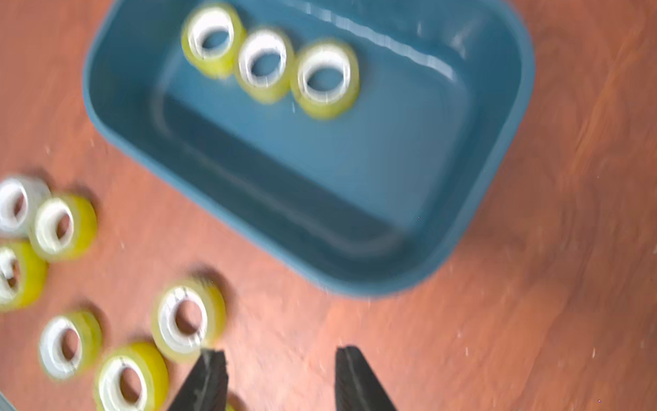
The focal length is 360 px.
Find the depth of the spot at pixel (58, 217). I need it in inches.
approximately 10.6 in
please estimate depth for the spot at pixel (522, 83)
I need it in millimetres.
approximately 175 mm
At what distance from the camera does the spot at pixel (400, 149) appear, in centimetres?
approximately 24.3 cm
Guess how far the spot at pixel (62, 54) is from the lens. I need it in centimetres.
approximately 29.1 cm
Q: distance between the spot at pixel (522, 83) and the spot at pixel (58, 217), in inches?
approximately 12.9 in
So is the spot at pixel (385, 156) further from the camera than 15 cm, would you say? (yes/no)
yes
